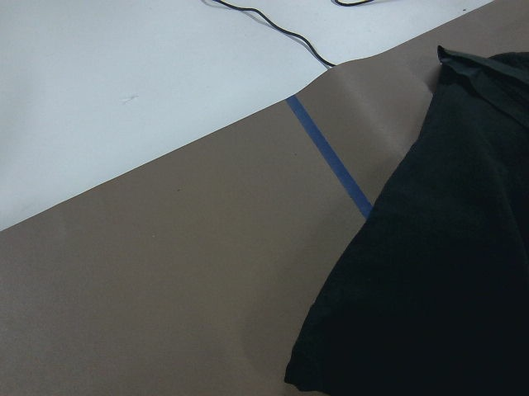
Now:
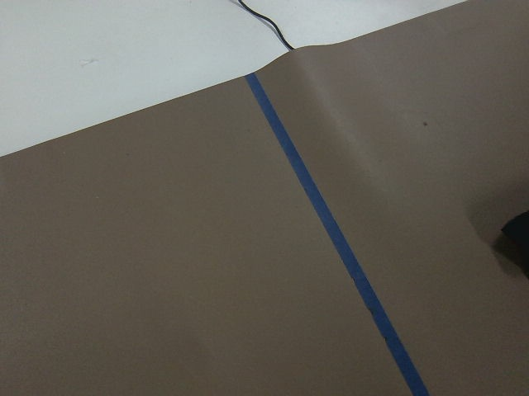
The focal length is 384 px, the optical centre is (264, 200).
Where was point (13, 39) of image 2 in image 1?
[57, 84]
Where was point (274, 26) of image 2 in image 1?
[305, 42]
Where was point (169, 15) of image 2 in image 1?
[201, 44]
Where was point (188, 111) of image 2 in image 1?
[233, 141]
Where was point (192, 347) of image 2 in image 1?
[262, 385]
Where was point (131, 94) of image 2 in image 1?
[172, 126]
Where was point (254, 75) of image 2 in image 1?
[296, 97]
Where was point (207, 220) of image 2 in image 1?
[263, 251]
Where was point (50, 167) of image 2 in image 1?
[106, 209]
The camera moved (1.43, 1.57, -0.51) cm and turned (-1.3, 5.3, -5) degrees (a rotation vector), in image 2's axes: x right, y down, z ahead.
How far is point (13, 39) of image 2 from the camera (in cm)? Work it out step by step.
Match in image 1: (57, 84)
Lens distortion: small
Corrected for the turn = (57, 84) rotated by (1.3, -5.3, 5) degrees = (19, 47)
Disparity in y = 47 - 39 = 8 px, too small to triangulate
Depth by eye ~ 53.0 cm
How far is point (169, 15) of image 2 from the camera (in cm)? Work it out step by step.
Match in image 1: (201, 44)
Lens distortion: small
Corrected for the turn = (201, 44) rotated by (1.3, -5.3, 5) degrees = (178, 24)
Disparity in x = 178 - 169 = 9 px, too small to triangulate
Depth by eye ~ 54.7 cm
